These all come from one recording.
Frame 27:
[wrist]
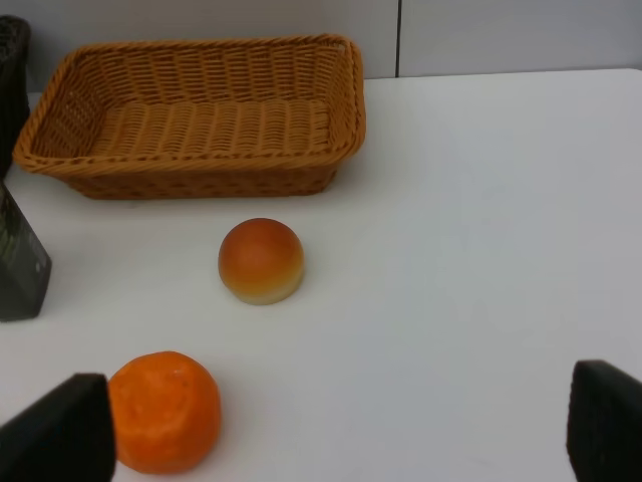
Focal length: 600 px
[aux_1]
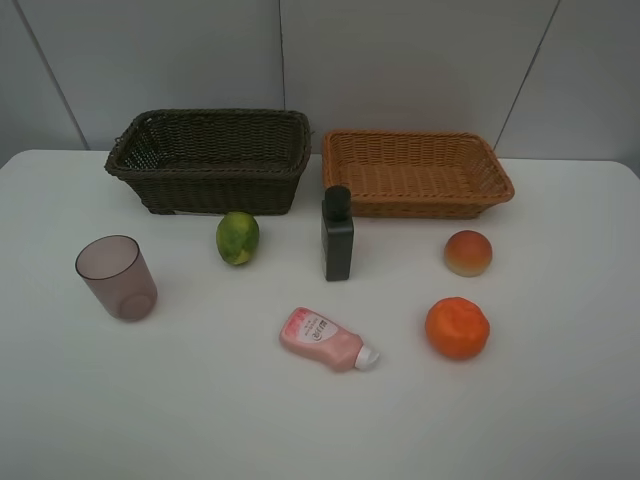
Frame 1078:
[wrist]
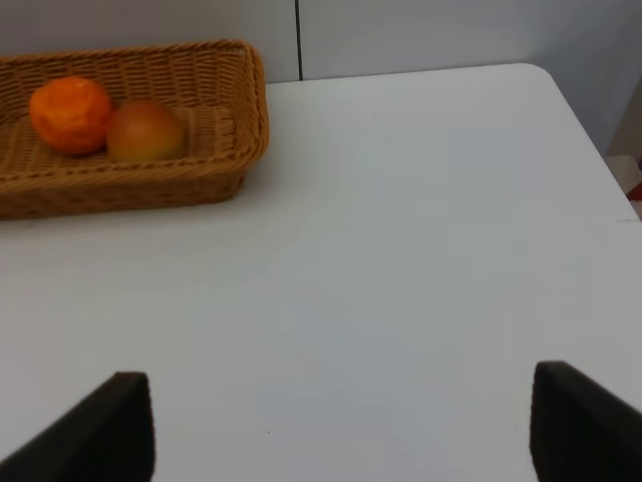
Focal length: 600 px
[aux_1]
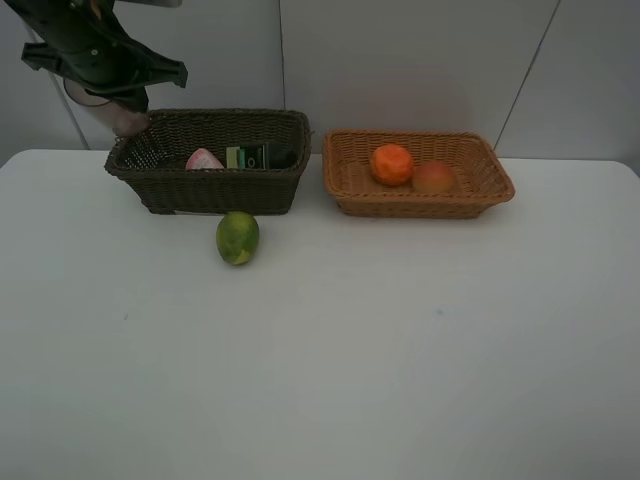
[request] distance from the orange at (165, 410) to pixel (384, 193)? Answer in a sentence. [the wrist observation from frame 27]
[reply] The 3D distance between the orange at (165, 410) and pixel (384, 193) comes to 28.7 cm.
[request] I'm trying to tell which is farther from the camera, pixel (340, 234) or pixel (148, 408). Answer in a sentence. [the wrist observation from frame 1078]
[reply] Between pixel (340, 234) and pixel (148, 408), the one lying at greater depth is pixel (340, 234).
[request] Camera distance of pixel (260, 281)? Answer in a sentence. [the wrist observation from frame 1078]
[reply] Along the camera's viewing axis, pixel (260, 281) is 48.9 cm out.
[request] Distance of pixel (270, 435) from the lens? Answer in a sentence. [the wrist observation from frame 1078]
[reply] The distance between the lens and pixel (270, 435) is 40.0 cm.
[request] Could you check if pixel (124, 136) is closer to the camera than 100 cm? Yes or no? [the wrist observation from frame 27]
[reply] yes
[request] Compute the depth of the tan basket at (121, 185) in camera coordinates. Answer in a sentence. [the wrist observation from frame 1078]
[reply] As far as I can tell, the tan basket at (121, 185) is 48.8 cm from the camera.
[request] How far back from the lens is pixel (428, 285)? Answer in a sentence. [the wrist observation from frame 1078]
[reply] Seen from the camera, pixel (428, 285) lies at a depth of 48.2 cm.
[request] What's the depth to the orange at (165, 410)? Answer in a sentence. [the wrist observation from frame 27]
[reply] Seen from the camera, the orange at (165, 410) lies at a depth of 36.1 cm.
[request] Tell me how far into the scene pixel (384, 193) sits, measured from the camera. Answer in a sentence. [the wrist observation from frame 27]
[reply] From where the picture was taken, pixel (384, 193) is about 55.7 cm away.
